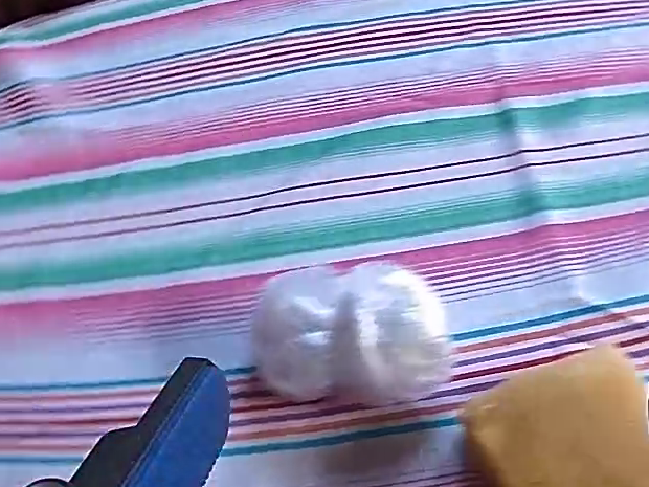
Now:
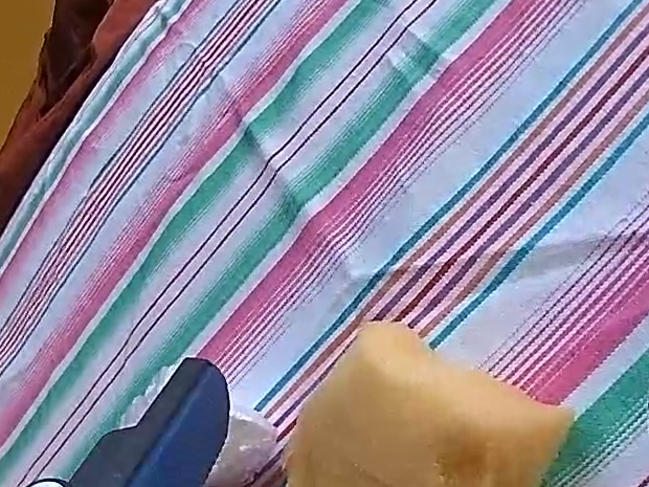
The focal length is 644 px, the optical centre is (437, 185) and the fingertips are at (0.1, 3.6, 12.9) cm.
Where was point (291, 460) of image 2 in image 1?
[484, 411]
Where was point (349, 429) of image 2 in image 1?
[584, 414]
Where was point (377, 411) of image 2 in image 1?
[623, 413]
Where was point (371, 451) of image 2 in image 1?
[608, 442]
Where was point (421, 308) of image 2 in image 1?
[626, 352]
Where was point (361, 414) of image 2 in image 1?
[603, 408]
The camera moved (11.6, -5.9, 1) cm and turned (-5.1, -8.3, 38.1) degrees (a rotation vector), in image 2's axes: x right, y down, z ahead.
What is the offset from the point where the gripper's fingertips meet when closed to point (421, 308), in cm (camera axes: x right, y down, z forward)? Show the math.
In image 1: (626, 352)
Lens distortion: large, but it mostly cancels out here
Corrected for the turn = (626, 352) rotated by (5.1, 8.3, -38.1) degrees = (773, 115)
Shift in x = 773 − 421 = 352 px
Pixels from centre = 773 − 437 = 336 px
Depth = (focal length × move right − pixels from centre × move ahead) ÷ shift = (644 × 11.6 − 336 × 1) ÷ 352 = (7470.4 − 336) ÷ 352 = 7134.4 ÷ 352 = 20.3 cm
Right of the camera = (x − centre x) × depth ÷ focal length = (421 − 437) × 20.3 ÷ 644 = -0.5 cm
Down from the camera = (y − centre y) × depth ÷ focal length = (308 − 185) × 20.3 ÷ 644 = 3.9 cm
From the fingertips = (right, down, depth) − fingertips = (-0.5, 3.9, 20.3) − (0.1, 3.6, 12.9) = (-0.6, 0.3, 7.4) cm
Between the fingers? no
